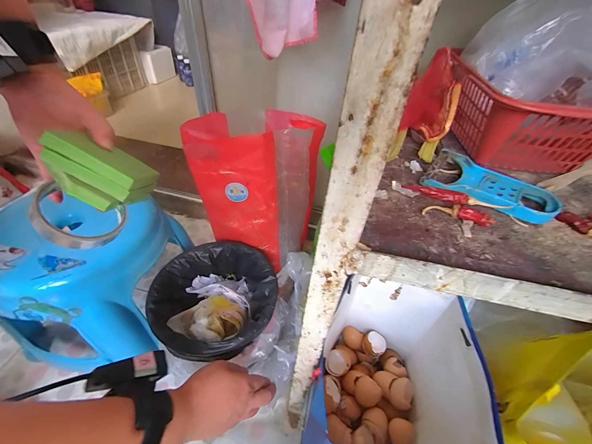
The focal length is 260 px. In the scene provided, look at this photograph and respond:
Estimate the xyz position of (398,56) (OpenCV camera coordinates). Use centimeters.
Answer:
(3.9, -6.2, 9.8)

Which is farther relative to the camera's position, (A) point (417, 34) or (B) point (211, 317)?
(B) point (211, 317)

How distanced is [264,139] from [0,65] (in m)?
0.276

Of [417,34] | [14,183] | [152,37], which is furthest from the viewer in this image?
[152,37]

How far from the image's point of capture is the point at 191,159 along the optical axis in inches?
16.99

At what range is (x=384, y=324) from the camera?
0.520m

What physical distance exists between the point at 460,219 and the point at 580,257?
0.083 metres

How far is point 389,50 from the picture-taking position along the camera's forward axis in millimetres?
98

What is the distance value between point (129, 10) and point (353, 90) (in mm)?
2069

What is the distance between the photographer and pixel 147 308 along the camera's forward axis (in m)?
0.406

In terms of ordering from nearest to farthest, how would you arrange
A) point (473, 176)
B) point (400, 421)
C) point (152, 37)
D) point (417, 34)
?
point (417, 34), point (473, 176), point (400, 421), point (152, 37)

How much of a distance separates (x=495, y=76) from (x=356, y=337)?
1.594ft

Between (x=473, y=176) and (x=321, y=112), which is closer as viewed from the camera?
(x=473, y=176)

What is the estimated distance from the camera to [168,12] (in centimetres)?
160.7

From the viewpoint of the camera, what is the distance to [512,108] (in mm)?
223

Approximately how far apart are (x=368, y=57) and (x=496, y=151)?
24.1cm

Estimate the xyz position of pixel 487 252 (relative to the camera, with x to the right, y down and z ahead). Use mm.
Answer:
(140, 22, 191)

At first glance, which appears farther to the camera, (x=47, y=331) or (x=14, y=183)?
(x=14, y=183)

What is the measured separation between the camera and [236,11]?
50.0 centimetres

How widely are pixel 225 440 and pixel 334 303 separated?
40.5 centimetres

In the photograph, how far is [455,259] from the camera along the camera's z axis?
186mm

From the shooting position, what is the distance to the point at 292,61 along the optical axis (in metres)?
0.554

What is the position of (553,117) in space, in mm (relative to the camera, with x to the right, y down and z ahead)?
(216, -88, 219)
